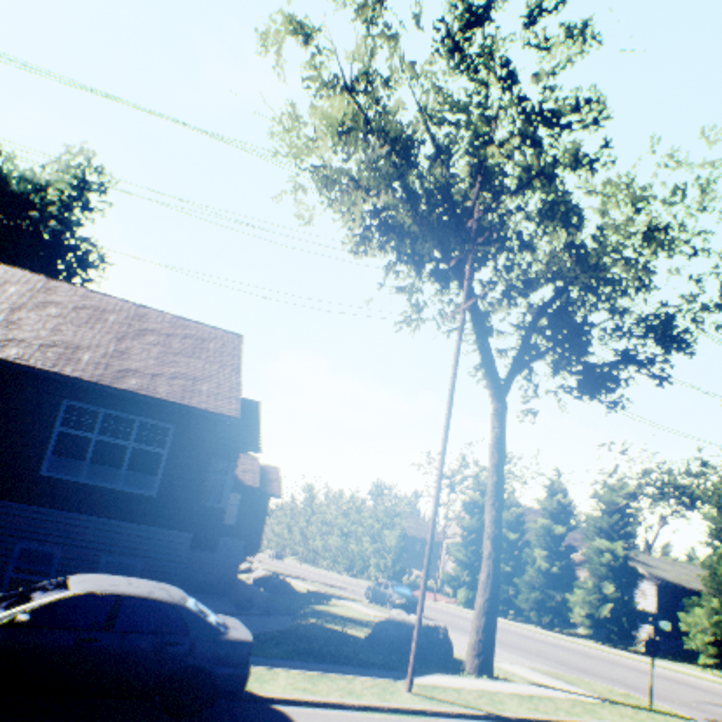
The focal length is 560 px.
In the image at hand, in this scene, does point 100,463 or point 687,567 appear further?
point 687,567

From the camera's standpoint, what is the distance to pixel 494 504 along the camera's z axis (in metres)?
16.6

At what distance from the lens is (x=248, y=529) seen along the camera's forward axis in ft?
116

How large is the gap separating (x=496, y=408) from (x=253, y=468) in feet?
76.9

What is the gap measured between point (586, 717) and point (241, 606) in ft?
65.3

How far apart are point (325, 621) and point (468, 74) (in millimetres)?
19505

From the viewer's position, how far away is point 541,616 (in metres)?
38.0

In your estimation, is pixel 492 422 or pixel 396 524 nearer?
pixel 492 422

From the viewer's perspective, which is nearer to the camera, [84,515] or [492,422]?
[84,515]

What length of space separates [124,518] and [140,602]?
769 cm

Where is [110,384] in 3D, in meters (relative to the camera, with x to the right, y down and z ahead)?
(-6.81, 0.76, 15.47)

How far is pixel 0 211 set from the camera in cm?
3655

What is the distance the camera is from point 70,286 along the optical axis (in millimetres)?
20687

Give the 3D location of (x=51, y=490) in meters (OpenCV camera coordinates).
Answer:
(-8.00, 3.47, 14.42)

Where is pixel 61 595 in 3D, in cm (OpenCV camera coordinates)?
(-410, 327, 748)

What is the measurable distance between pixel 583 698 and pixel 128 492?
525 inches

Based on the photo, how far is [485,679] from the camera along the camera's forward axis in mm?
13972

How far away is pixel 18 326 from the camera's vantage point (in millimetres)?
16522

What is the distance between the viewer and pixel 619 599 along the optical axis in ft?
111

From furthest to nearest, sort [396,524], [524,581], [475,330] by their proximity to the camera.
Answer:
1. [396,524]
2. [524,581]
3. [475,330]

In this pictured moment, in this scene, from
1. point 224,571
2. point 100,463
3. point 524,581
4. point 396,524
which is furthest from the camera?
point 396,524

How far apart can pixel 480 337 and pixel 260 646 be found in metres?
11.7

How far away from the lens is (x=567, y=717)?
1110 cm
